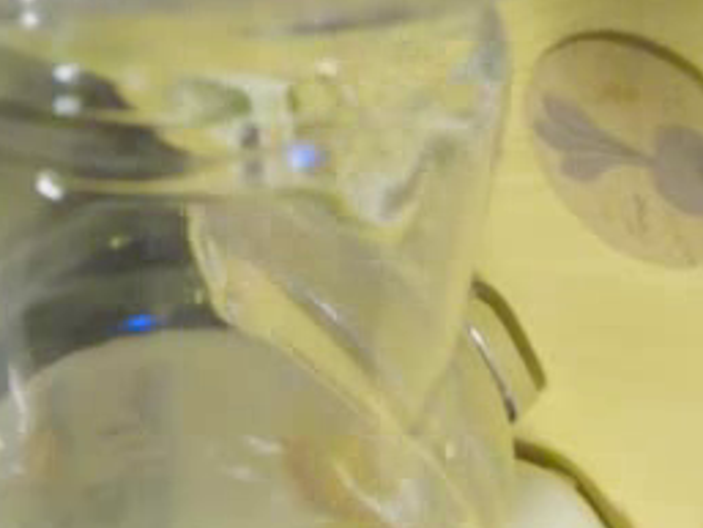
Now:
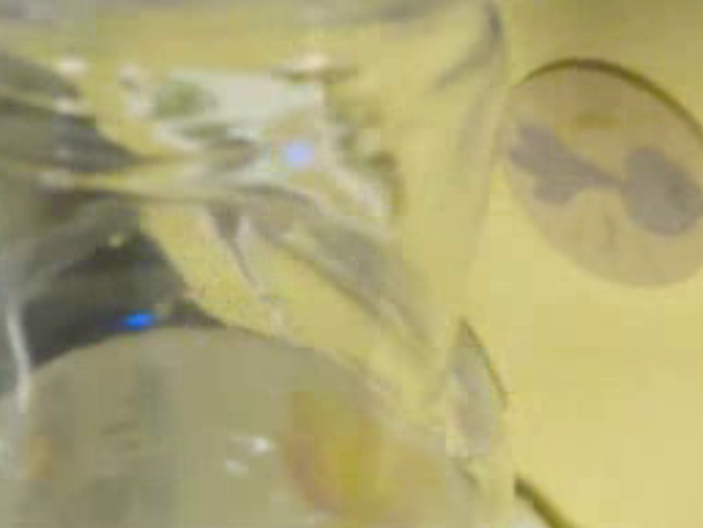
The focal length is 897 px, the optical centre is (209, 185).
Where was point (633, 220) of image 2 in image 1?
[662, 198]
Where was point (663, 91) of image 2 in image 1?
[688, 63]
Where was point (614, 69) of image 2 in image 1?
[636, 41]
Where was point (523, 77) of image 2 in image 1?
[540, 57]
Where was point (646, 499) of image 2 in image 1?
[686, 483]
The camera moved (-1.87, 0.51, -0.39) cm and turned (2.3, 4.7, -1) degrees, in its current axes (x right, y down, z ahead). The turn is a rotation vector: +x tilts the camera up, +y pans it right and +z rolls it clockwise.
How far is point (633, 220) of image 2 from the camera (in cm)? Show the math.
Same point in image 1: (662, 198)
Lens distortion: too large to triangulate
Estimated depth: about 28.4 cm
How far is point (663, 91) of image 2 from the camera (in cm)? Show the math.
Same point in image 1: (688, 63)
Lens distortion: too large to triangulate
Estimated depth: about 24.5 cm
